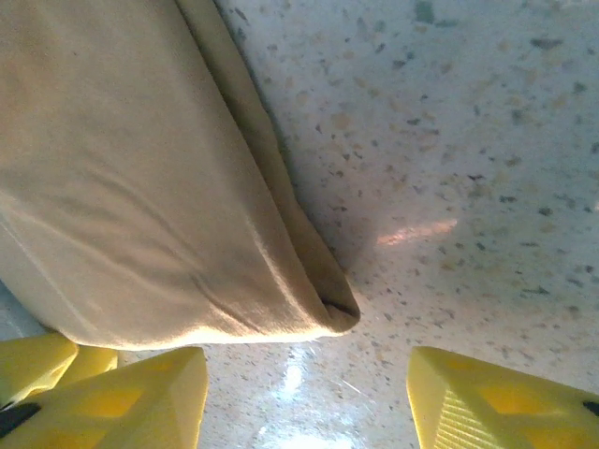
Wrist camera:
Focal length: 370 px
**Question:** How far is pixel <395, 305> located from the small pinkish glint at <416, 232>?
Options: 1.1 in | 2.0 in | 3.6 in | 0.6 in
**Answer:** 1.1 in

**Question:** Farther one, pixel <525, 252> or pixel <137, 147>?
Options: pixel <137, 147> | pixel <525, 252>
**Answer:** pixel <137, 147>

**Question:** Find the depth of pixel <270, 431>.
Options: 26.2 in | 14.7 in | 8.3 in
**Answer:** 8.3 in

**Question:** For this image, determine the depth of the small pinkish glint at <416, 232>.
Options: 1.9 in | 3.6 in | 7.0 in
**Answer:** 3.6 in

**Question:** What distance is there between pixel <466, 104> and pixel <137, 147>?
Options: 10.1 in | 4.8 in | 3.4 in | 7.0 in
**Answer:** 3.4 in

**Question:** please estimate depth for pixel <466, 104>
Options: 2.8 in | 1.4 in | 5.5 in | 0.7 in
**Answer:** 2.8 in

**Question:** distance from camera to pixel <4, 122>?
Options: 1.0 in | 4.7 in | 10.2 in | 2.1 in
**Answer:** 4.7 in

